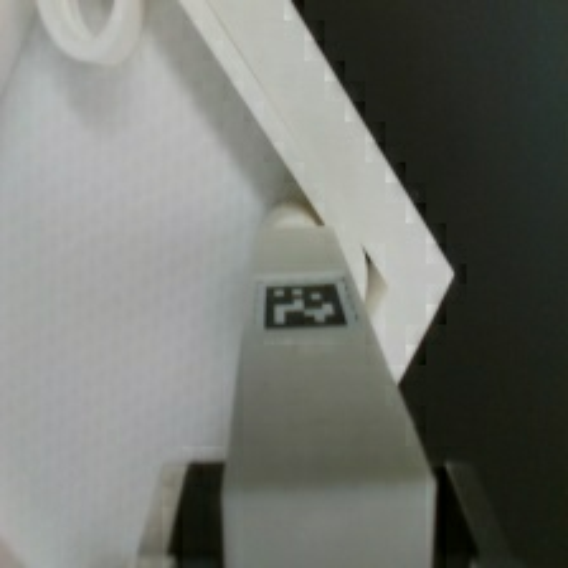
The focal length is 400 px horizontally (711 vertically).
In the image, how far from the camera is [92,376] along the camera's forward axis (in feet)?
0.63

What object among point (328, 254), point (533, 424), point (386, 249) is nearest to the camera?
point (328, 254)

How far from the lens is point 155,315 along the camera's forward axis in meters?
0.19

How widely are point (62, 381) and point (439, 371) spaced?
184mm

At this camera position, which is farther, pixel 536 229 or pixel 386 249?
pixel 536 229

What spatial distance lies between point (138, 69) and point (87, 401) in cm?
9.1

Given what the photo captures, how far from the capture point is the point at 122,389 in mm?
192

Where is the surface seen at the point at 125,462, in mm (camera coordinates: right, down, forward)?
(-80, 51, 197)

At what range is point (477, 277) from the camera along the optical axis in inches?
7.79

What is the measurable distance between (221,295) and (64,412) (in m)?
0.08

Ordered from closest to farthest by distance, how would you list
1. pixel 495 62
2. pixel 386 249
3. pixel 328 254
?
1. pixel 328 254
2. pixel 386 249
3. pixel 495 62

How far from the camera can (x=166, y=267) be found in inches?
7.31

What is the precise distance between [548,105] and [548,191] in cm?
2.3

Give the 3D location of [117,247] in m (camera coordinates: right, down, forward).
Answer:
(-0.078, -0.008, 0.183)

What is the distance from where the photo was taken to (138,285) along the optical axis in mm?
186

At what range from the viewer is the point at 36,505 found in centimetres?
19.8

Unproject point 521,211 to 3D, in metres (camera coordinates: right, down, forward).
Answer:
(0.113, -0.018, 0.195)

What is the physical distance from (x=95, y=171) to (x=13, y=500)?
103 millimetres

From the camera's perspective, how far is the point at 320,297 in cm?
10.7

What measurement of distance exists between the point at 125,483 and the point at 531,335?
0.21 meters

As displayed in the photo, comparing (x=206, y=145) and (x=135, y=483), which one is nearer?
(x=206, y=145)

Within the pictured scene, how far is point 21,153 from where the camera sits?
0.18 m
